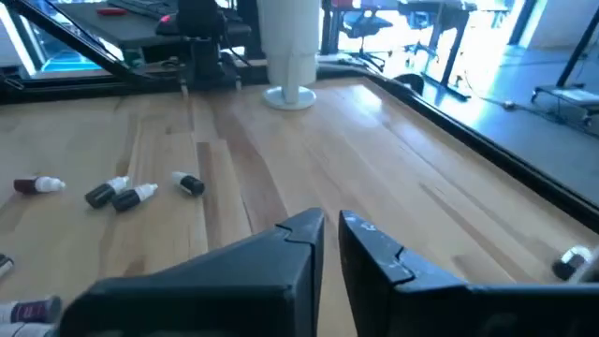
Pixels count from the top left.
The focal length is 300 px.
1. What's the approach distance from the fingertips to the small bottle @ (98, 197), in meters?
0.202
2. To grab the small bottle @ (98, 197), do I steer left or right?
left
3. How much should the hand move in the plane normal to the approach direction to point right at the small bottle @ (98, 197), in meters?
left by 0.238, then down by 0.088
